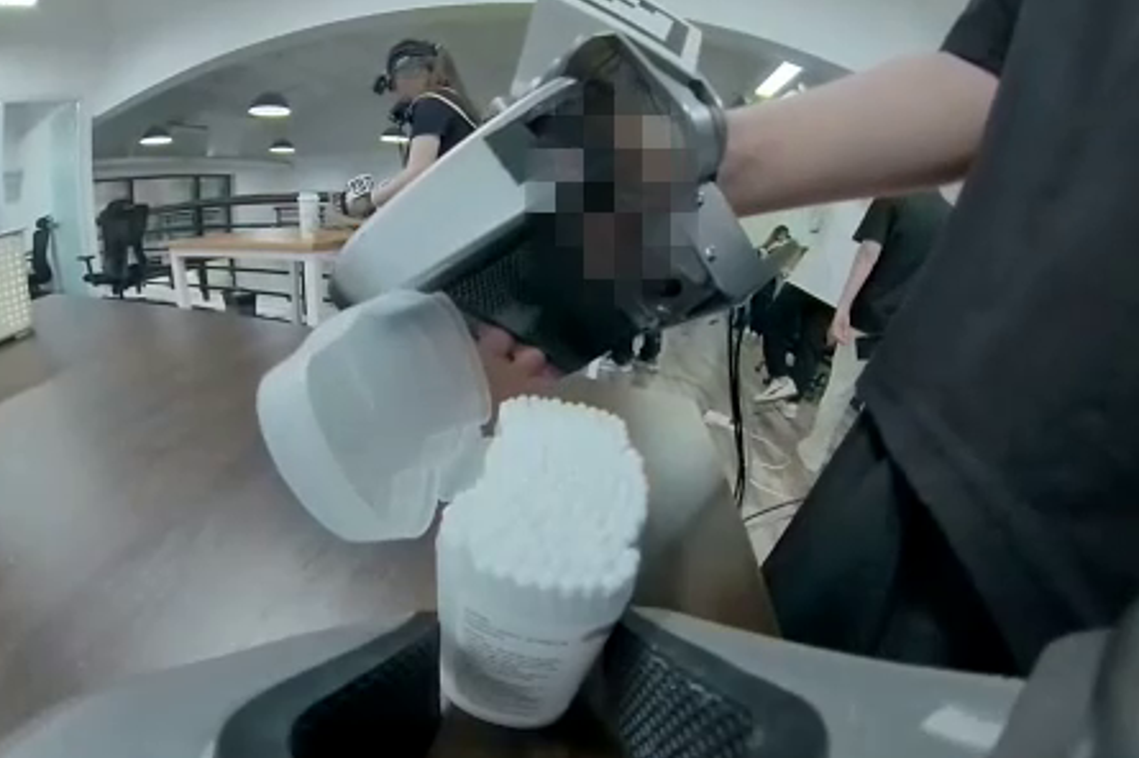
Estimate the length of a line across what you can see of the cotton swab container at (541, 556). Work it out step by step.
Actual size ≈ 4.6 cm
Edges: (435, 542), (633, 584)
Apparent size = √((633 - 435)² + (584 - 542)²) = 202 px
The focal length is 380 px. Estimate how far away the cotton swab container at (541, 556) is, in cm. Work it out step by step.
Depth = focal length × actual size / apparent size = 380 × 4.6 / 202 = 8.7 cm
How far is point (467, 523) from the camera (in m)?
0.09
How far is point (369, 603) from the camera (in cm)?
12.8
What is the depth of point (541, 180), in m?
0.10
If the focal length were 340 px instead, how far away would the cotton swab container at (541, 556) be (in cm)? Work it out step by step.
Depth = focal length × actual size / apparent size = 340 × 4.6 / 202 = 7.7 cm
